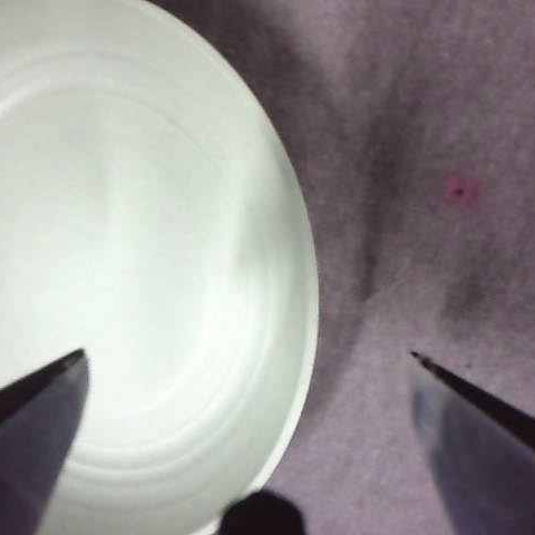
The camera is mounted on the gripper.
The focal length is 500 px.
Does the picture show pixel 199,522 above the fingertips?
No.
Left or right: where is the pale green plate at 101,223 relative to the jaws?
Left.
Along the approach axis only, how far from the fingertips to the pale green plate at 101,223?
7.2 cm.
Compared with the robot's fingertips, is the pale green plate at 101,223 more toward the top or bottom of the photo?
Top.
